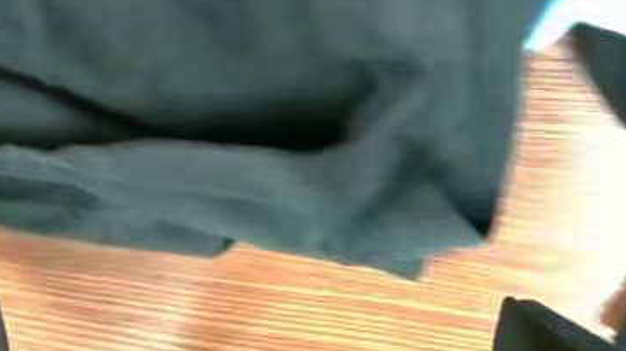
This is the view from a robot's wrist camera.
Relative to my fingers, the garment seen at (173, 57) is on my left.
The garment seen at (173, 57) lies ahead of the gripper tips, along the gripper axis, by 11.5 cm.
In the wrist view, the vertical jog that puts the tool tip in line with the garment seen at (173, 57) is 0.9 cm up.
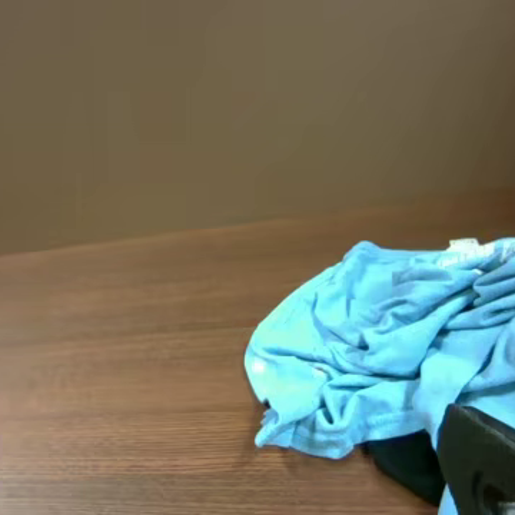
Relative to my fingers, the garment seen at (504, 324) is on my right.
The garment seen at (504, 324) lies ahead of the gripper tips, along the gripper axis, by 15.4 cm.
